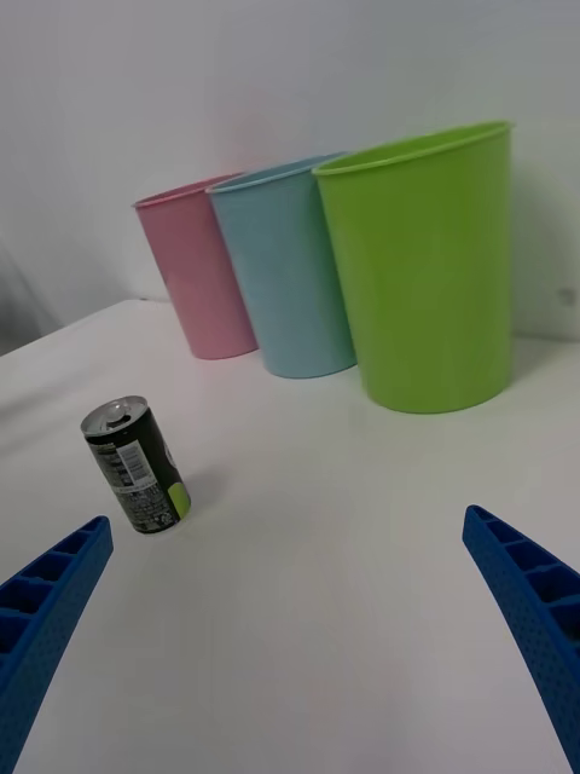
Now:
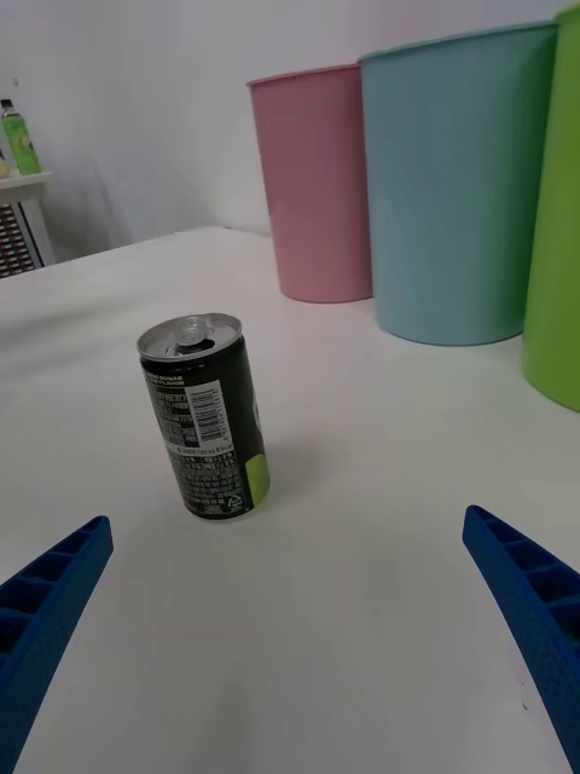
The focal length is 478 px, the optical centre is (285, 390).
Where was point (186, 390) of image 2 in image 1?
[117, 450]
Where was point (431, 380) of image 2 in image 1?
[301, 406]
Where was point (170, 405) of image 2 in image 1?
[109, 462]
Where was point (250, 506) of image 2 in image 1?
[178, 518]
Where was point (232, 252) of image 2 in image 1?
[149, 323]
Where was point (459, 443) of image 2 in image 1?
[316, 447]
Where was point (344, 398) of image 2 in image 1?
[241, 432]
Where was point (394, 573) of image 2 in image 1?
[271, 538]
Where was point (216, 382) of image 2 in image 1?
[136, 441]
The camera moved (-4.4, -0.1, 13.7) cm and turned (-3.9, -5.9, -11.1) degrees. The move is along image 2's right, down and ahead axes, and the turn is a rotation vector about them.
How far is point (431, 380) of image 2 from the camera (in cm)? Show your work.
In image 1: (301, 406)
Lens distortion: small
Corrected for the turn = (301, 406) rotated by (3.9, 5.9, 11.1) degrees = (350, 381)
Shift in x = 350 − 431 = -81 px
Pixels from centre = 350 − 285 = 65 px
Depth = (focal length × move right − pixels from centre × move ahead) ÷ shift = (478 × (-4.4) − 65 × 13.7) ÷ (-81) = (-2103.2 − 890.5) ÷ (-81) = -2993.7 ÷ (-81) = 37.0 cm
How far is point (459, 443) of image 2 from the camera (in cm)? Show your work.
In image 1: (316, 447)
Lens distortion: small
Corrected for the turn = (316, 447) rotated by (3.9, 5.9, 11.1) degrees = (357, 425)
Shift in x = 357 − 459 = -102 px
Pixels from centre = 357 − 285 = 72 px
Depth = (focal length × move right − pixels from centre × move ahead) ÷ shift = (478 × (-4.4) − 72 × 13.7) ÷ (-102) = (-2103.2 − 986.4) ÷ (-102) = -3089.6 ÷ (-102) = 30.3 cm
